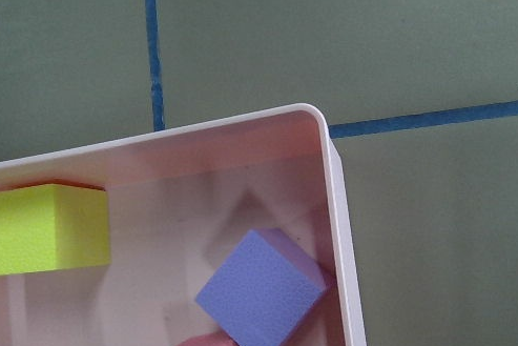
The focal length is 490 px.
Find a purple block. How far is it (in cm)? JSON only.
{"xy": [263, 290], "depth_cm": 30.5}
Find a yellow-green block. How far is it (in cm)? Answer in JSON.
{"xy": [46, 227], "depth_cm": 34.5}
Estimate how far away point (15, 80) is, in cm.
43.9
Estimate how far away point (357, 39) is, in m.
0.364
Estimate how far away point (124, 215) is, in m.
0.400
